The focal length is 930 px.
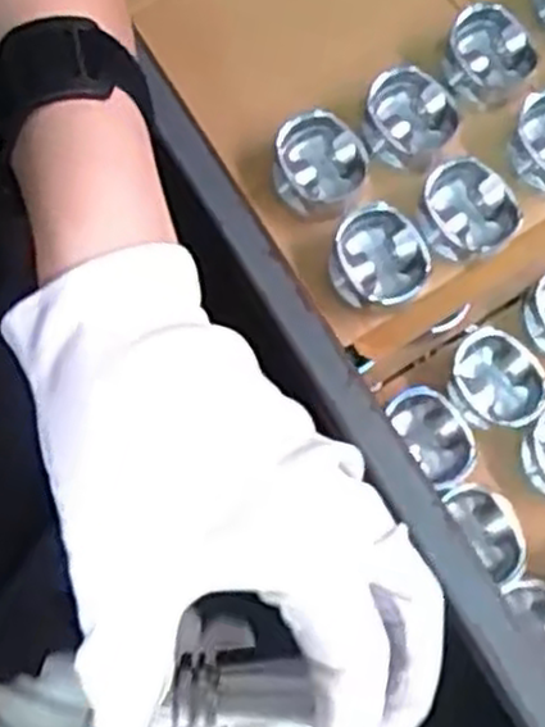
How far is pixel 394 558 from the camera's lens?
0.27 metres

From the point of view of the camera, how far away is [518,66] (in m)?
0.73

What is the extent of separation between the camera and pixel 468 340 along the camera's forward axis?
0.76 meters

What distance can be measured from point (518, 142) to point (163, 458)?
21.35 inches

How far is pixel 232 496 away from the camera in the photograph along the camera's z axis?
0.26 meters

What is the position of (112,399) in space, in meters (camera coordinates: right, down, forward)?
(-0.043, 0.009, 0.253)

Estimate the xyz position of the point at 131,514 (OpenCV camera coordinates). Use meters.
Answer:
(-0.037, 0.039, 0.258)

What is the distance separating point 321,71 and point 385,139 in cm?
8.6

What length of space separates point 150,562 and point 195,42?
580 millimetres

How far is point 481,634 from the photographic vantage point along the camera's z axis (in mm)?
400

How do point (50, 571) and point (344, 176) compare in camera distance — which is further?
point (344, 176)

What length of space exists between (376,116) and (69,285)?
1.660ft

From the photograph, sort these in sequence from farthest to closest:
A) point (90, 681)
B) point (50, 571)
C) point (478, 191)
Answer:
1. point (478, 191)
2. point (50, 571)
3. point (90, 681)

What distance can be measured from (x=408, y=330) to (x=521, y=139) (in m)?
0.18

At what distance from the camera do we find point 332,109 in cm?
72.2

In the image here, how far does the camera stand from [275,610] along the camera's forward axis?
0.838ft

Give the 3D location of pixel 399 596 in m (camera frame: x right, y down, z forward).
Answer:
(0.035, 0.063, 0.268)

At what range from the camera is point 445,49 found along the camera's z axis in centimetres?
72.5

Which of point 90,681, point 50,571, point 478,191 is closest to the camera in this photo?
point 90,681

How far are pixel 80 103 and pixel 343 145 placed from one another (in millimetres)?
446

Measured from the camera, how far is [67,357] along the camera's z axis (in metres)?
0.25

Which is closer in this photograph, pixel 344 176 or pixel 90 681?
pixel 90 681
